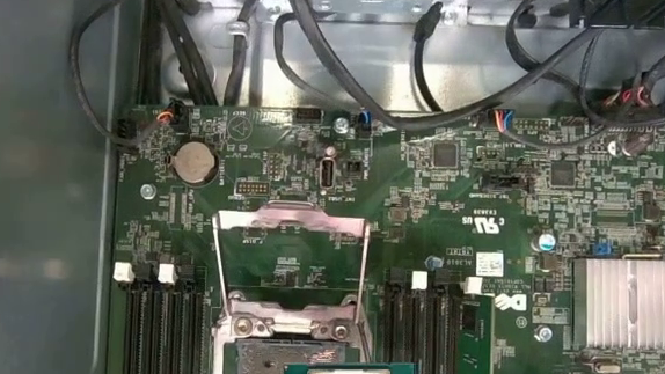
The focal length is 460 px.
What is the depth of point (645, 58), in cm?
21.8
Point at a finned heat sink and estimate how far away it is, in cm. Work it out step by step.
Position in the image: (621, 302)
Edge pixels: (627, 259), (627, 349)
Size in the image = 349 - 259 = 90 px
Real size ≈ 4.1 cm
Depth = focal length · real size / size in the image = 460 · 4.1 / 90 = 21.0 cm
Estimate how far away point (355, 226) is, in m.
0.222
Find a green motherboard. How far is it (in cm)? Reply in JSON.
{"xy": [476, 193], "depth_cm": 22.5}
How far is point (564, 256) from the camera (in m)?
0.222
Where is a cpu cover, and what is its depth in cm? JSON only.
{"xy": [292, 218], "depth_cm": 22.3}
